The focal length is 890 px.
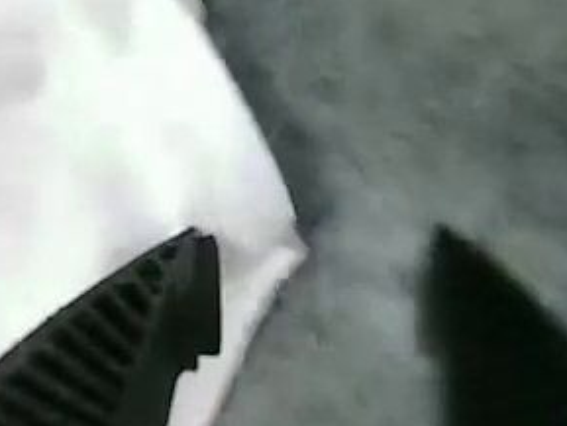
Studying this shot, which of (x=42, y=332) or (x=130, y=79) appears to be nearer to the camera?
(x=42, y=332)

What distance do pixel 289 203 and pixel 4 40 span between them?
50 millimetres

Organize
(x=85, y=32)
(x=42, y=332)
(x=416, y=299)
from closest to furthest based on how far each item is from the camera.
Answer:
(x=42, y=332) < (x=85, y=32) < (x=416, y=299)

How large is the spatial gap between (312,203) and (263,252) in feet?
0.039

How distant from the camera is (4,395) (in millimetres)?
98

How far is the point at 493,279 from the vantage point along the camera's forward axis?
0.390 feet

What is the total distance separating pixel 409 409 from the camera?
0.549 feet

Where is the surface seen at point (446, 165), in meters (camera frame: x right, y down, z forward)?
(0.026, -0.007, 0.140)

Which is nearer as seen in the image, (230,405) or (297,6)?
(297,6)

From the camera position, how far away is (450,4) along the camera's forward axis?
12.6 cm

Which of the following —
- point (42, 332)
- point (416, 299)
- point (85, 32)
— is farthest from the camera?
point (416, 299)

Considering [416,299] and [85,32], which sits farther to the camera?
[416,299]

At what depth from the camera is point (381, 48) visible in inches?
5.10

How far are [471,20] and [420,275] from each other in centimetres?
4.5

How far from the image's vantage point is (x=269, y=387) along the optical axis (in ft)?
0.544

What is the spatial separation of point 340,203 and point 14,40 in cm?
5.6

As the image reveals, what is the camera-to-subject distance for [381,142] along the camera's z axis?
138 millimetres

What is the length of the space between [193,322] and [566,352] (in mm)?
48

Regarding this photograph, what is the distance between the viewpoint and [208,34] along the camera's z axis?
0.129 m

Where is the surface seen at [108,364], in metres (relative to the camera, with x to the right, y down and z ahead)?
(-0.020, 0.017, 0.103)

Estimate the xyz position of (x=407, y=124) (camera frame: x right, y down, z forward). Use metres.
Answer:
(0.019, -0.014, 0.136)

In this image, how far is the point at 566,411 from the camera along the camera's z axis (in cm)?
9.6
